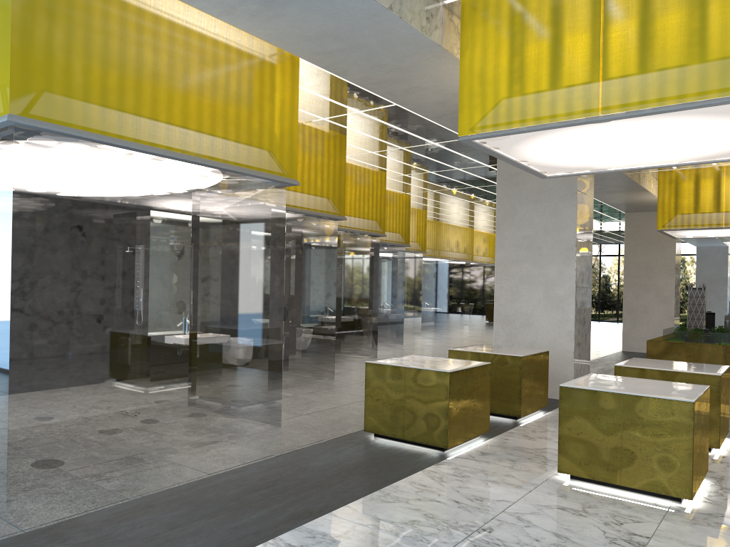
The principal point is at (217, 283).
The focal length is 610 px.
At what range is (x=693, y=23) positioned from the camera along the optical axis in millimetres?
5989

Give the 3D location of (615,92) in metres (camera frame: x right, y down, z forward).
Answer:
(4.22, -2.01, 6.44)

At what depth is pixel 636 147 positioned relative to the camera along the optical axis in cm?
783

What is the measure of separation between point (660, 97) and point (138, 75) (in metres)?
5.60

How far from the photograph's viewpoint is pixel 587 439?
7095mm

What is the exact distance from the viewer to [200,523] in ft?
18.8

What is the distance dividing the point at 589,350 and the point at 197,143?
10606 millimetres

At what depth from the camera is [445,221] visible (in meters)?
33.0

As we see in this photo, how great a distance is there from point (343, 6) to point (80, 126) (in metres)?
3.20

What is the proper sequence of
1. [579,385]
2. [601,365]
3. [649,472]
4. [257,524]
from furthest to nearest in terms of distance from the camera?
[601,365] > [579,385] > [649,472] > [257,524]

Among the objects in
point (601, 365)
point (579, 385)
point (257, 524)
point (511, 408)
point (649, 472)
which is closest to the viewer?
point (257, 524)

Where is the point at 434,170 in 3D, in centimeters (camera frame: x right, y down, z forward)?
(672, -347, 1878)

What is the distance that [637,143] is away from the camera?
7614mm

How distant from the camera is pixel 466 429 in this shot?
342 inches

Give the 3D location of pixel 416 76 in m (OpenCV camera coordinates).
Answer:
(2.93, -3.02, 8.89)

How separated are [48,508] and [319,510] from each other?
8.88 feet

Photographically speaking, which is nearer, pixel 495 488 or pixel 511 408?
pixel 495 488

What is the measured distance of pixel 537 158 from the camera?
339 inches

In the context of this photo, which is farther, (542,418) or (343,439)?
(542,418)

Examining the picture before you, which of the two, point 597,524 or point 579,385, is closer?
point 597,524

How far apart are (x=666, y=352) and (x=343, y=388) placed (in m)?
11.6

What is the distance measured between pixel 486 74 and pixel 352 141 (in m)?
7.95

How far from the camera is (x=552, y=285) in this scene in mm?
12873
